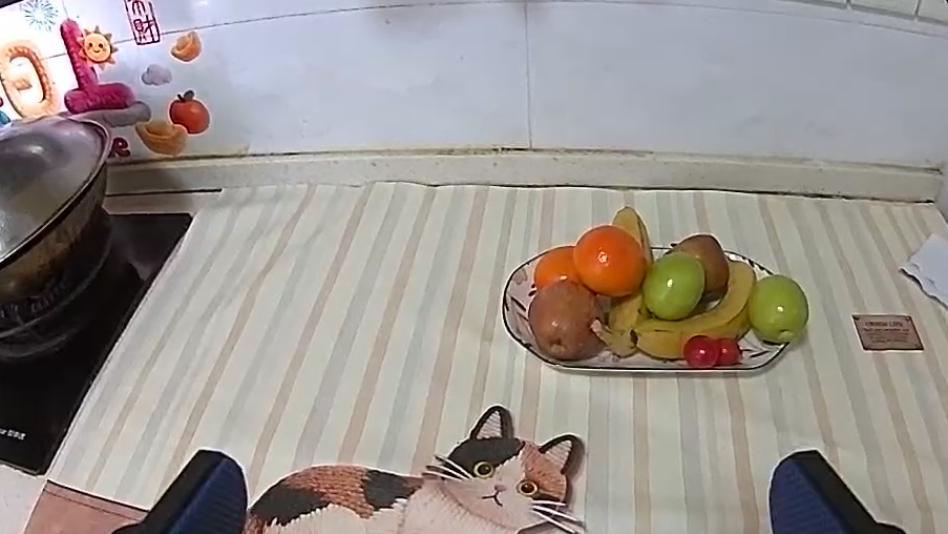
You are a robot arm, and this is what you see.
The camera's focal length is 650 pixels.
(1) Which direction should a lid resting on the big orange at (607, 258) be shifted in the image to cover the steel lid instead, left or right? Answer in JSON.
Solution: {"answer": "left"}
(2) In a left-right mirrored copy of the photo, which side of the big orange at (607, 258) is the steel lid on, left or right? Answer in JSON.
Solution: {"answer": "right"}
